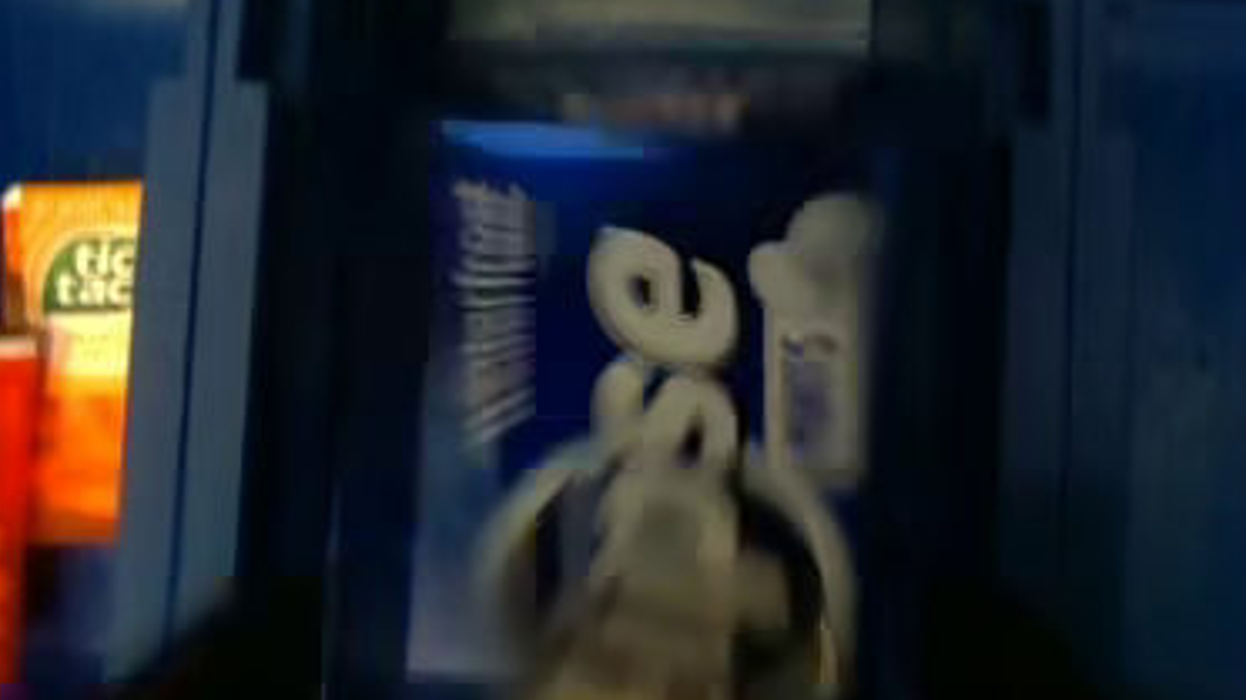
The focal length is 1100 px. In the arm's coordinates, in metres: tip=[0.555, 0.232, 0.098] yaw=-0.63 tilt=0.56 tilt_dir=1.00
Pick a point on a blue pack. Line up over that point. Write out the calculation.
Blue pack: pixel (611, 504)
Where the gripper would land: (660, 441)
Gap right in the image ~ -0.008 m
Gap up in the image ~ -0.011 m
Image right, in the arm's axes = (cos(yaw), sin(yaw)) = (cos(-0.63), sin(-0.63)) = (0.808, -0.589)
Image up, in the arm's axes = (-sin(yaw), cos(yaw)) = (0.589, 0.808)
Move = gap right * image right + gap up * image up = -0.008 * (0.808, -0.589) + (-0.011) * (0.589, 0.808) = (-0.013, -0.004) m
New position = tip + move = (0.555, 0.232) + (-0.013, -0.004) = (0.542, 0.228) m
Length of the move = sqrt((-0.013)**2 + (-0.004)**2) = 0.014 m
Already lined up (within 0.02 m)? 0.014 < 0.02, so yes
